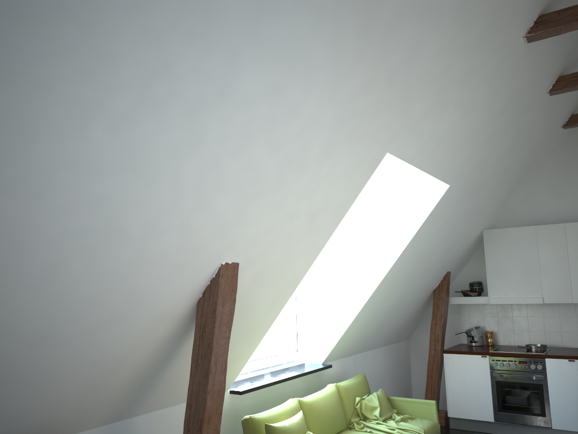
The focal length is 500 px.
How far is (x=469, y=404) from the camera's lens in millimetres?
5843

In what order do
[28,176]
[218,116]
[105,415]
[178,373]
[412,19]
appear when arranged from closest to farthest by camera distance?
[28,176]
[218,116]
[412,19]
[105,415]
[178,373]

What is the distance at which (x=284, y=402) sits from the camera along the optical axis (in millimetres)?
4441

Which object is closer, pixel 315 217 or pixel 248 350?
pixel 315 217

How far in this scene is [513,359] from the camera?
5635 millimetres

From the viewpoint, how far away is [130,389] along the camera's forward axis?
9.48 feet

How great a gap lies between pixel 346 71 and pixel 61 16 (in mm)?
1427

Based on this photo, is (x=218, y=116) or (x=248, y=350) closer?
(x=218, y=116)

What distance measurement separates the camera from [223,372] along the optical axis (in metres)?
2.82

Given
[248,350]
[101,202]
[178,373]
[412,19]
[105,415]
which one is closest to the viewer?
[101,202]

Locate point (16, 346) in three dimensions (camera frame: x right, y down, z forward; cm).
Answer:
(-114, 54, 210)

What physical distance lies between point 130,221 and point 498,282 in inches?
203

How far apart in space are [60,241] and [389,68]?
1.89 m

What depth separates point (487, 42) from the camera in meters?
3.36

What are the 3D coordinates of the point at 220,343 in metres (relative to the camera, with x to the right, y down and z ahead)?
(-0.38, 0.70, 2.79)

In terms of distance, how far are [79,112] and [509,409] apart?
222 inches

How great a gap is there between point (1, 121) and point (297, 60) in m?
1.22

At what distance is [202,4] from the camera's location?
1.74 m

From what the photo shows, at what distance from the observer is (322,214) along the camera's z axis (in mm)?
3216

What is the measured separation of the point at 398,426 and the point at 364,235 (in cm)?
175

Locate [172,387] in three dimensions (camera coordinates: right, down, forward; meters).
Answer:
(-0.75, 1.10, 3.23)

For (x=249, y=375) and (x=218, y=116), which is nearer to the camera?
(x=218, y=116)

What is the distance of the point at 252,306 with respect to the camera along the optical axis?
3.30m
